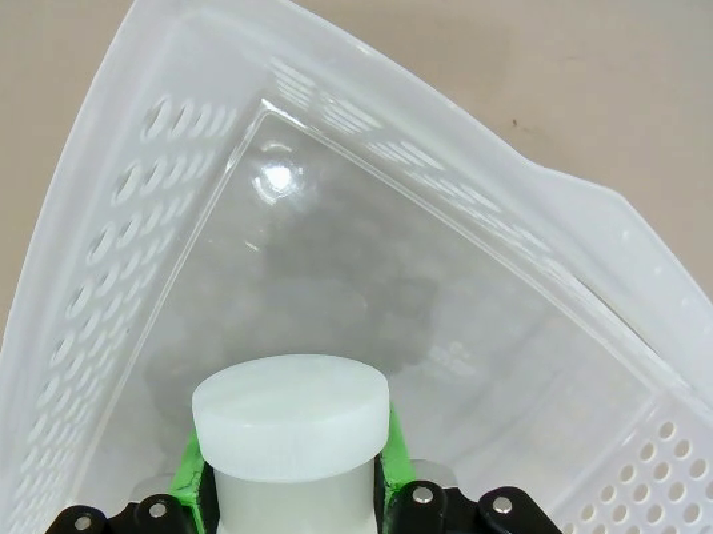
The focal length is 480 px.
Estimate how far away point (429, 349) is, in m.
0.150
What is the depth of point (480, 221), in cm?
12.7
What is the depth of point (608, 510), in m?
0.156
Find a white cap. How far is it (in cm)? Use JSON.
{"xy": [292, 417], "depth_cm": 11.3}
